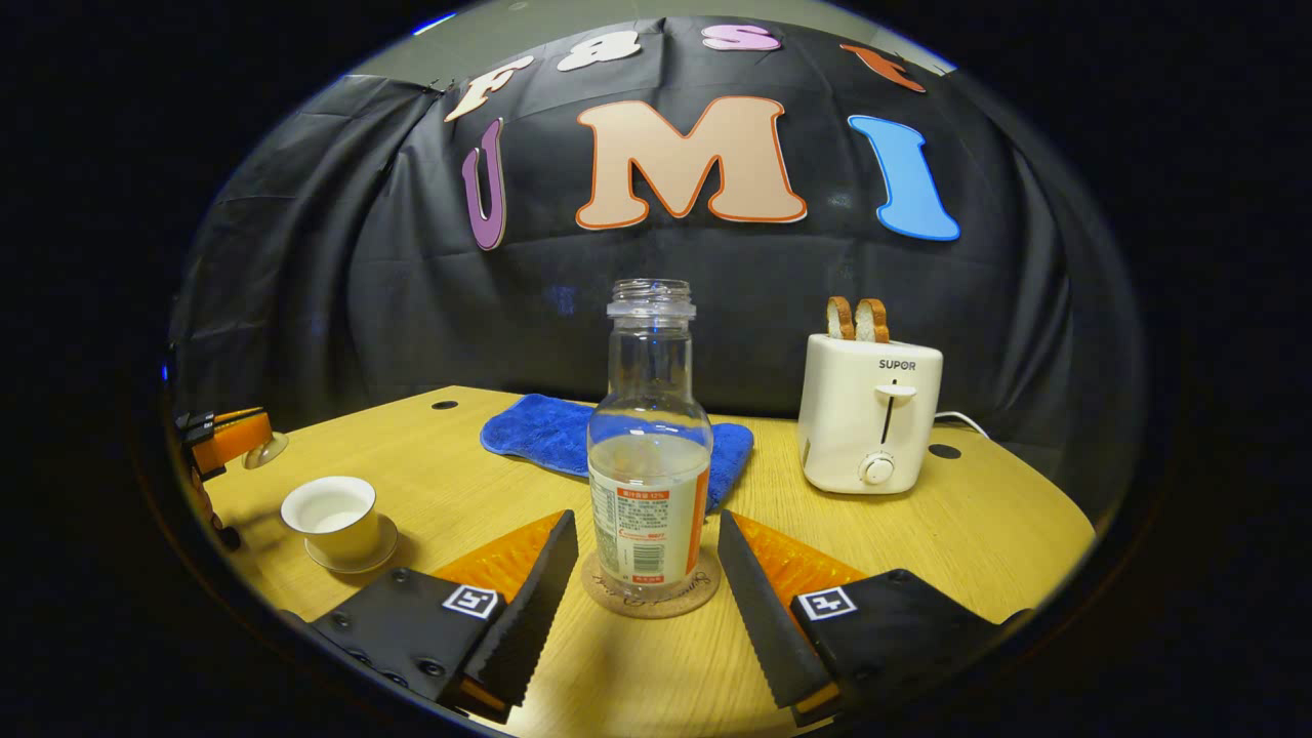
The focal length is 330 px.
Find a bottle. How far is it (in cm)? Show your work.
Pixel: (649, 423)
Endpoints: (587, 439), (711, 439)
Apparent size = 711 - 587 = 124 px
Actual size: about 5.5 cm
Distance from the camera = focal length * actual size / apparent size = 330 * 5.5 / 124 = 14.6 cm
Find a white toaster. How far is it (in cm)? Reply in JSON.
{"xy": [872, 380], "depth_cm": 24.2}
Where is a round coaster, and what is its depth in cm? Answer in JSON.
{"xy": [694, 592], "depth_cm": 16.7}
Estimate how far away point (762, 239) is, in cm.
44.1
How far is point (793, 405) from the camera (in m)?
0.507
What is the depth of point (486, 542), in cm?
20.9
